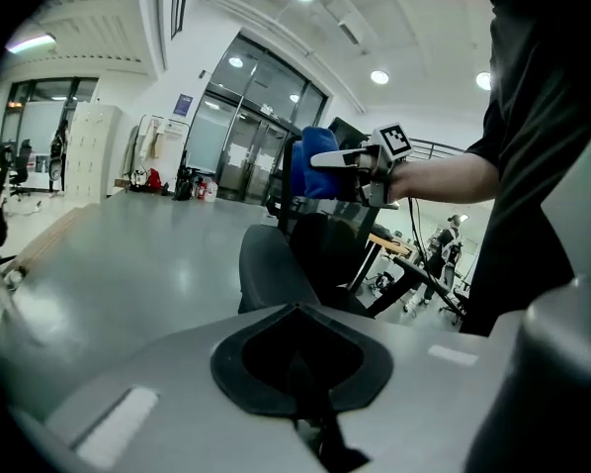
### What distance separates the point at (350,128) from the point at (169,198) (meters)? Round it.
Best guess: 3.20 meters.

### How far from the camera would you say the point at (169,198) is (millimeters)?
Somewhere near 2299 millimeters.

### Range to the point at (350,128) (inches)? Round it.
Around 19 inches.

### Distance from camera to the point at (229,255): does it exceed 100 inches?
Nope

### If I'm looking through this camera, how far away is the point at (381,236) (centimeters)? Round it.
It's 144 centimeters away.

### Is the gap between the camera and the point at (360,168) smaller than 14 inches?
Yep

